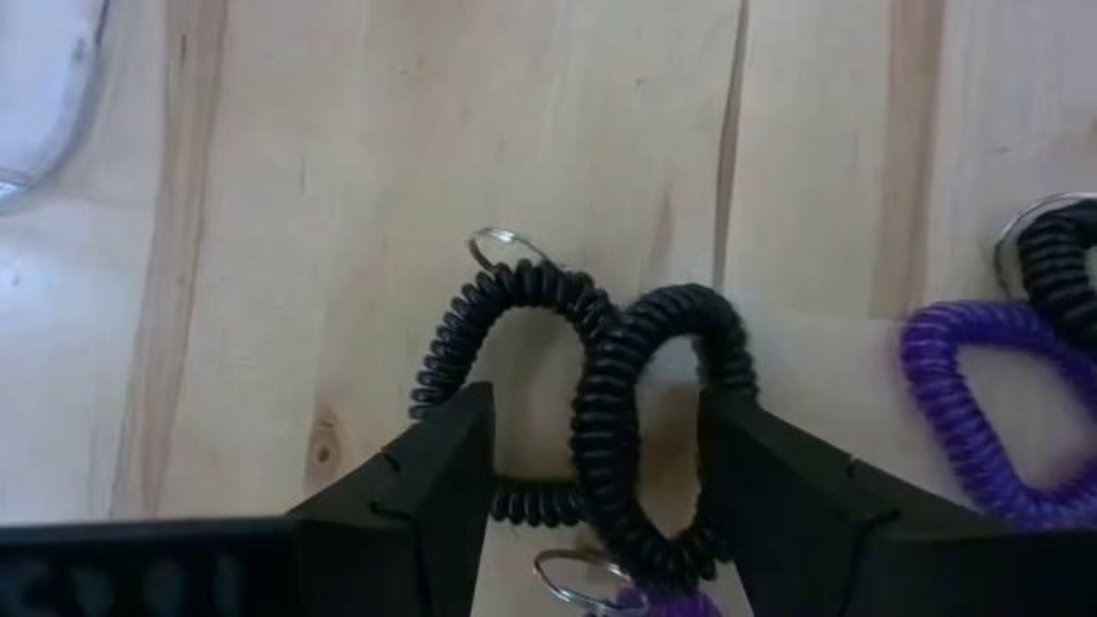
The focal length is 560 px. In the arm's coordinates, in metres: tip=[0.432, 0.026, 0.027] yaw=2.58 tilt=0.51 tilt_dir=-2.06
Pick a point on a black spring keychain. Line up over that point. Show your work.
Black spring keychain: at (583, 403)
Spot straight below the gripper: (604, 408)
Offset right in the picture: about -0.004 m
Offset up in the picture: about 0.001 m
Picture right, in the arm's axes = (cos(yaw), sin(yaw)) = (cos(2.58), sin(2.58)) = (-0.846, 0.533)
Picture up, in the arm's axes = (-sin(yaw), cos(yaw)) = (-0.533, -0.846)
Move = offset right * picture right + offset up * picture up = -0.004 * (-0.846, 0.533) + 0.001 * (-0.533, -0.846) = (0.003, -0.003) m
New position = tip + move = (0.432, 0.026) + (0.003, -0.003) = (0.435, 0.023) m
Length of the move = sqrt(0.003^2 + (-0.003)^2) = 0.004 m
Lined up already (within 0.02 m)? 0.004 < 0.02, so yes
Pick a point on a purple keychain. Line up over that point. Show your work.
Purple keychain: at (969, 412)
Spot straight below the gripper: (604, 408)
Offset right in the picture: about 0.074 m
Offset up in the picture: about -0.002 m
Picture right, in the arm's axes = (cos(yaw), sin(yaw)) = (cos(2.58), sin(2.58)) = (-0.846, 0.533)
Picture up, in the arm's axes = (-sin(yaw), cos(yaw)) = (-0.533, -0.846)
Move = offset right * picture right + offset up * picture up = 0.074 * (-0.846, 0.533) + (-0.002) * (-0.533, -0.846) = (-0.062, 0.041) m
New position = tip + move = (0.432, 0.026) + (-0.062, 0.041) = (0.370, 0.067) m
Length of the move = sqrt((-0.062)^2 + 0.041^2) = 0.074 m
Lined up already (within 0.02 m)? 0.074 >= 0.02, so no
